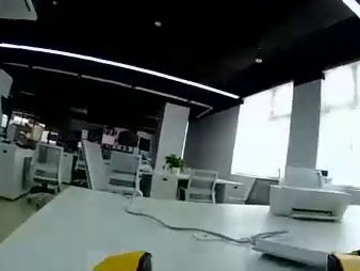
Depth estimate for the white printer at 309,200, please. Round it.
0.9 meters

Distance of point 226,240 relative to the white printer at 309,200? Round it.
0.6 meters

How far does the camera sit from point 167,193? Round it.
3.2 meters

